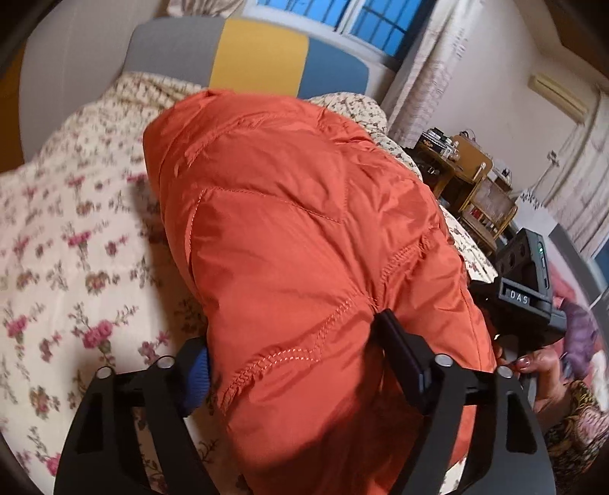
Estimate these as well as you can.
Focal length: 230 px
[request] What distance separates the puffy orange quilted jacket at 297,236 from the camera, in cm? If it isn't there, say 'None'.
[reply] It's roughly 11.1 cm from the lens.
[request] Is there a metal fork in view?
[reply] no
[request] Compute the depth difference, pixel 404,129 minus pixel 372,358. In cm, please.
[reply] 116.2 cm more distance.
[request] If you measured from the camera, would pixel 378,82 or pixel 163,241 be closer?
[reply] Pixel 163,241 is in front.
